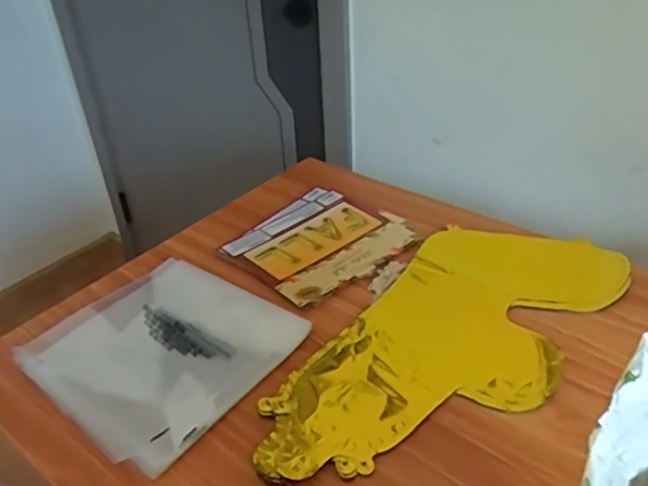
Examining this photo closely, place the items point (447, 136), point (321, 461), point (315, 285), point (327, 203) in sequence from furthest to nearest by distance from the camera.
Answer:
point (447, 136), point (327, 203), point (315, 285), point (321, 461)

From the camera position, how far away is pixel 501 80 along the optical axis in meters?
1.091

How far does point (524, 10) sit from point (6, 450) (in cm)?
141.5

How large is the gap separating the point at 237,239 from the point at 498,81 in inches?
25.30

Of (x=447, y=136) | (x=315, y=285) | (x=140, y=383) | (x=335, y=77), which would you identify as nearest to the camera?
(x=140, y=383)

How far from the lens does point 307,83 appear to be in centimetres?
110.3

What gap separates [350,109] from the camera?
102.6 cm

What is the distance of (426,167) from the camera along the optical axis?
3.833 feet

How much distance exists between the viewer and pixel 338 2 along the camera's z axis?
2.990 feet

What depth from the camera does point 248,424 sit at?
505mm

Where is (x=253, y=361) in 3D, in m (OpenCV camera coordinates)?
(-0.067, 0.113, 0.554)

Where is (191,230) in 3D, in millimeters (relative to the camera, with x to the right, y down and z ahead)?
(-172, -16, 754)

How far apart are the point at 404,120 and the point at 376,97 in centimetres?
8.9

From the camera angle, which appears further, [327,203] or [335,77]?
[335,77]

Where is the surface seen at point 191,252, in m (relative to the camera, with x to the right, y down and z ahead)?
(-0.168, 0.012, 0.737)

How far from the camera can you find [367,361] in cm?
55.5

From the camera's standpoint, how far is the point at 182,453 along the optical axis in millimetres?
480

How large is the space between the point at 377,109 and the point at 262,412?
68.8 centimetres

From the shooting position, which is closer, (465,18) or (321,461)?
(321,461)

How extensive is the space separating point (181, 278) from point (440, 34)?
67.0 centimetres

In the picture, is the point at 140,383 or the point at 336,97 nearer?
the point at 140,383

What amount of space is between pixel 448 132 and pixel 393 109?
0.135 metres

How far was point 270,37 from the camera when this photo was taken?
40.52 inches
